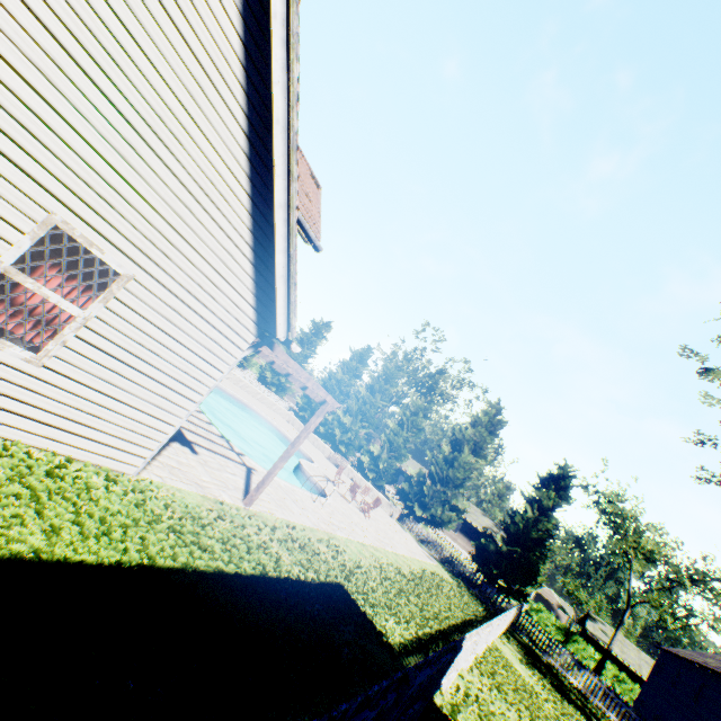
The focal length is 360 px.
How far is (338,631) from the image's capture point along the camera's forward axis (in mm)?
6445

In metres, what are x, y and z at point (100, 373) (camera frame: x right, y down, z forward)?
(-3.55, 0.18, 4.93)

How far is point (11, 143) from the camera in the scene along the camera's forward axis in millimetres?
3527

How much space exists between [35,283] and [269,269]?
9.79 feet

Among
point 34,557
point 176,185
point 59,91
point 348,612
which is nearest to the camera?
point 34,557

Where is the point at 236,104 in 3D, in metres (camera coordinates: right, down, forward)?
(-1.62, -3.34, 4.69)

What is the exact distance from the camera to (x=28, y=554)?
3.33 meters

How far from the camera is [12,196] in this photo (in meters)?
3.68

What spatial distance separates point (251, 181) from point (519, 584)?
30.0 metres

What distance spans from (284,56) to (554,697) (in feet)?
69.6

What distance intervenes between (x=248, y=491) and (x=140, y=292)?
246 inches

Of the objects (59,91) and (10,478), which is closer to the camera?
(59,91)

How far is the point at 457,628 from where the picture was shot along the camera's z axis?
12.7 m

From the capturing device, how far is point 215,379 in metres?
6.20

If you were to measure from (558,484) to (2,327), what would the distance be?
32514mm

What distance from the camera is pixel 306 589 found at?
692cm

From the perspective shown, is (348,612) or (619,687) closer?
(348,612)

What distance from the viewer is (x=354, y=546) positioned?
12.5 meters

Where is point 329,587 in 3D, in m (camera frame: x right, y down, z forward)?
(-0.67, 4.89, 7.77)

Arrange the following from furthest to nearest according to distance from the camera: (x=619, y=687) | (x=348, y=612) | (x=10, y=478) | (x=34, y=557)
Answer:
(x=619, y=687)
(x=348, y=612)
(x=10, y=478)
(x=34, y=557)

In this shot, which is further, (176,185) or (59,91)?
(176,185)

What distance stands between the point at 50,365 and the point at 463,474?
98.1ft

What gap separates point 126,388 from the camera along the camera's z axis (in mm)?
5242
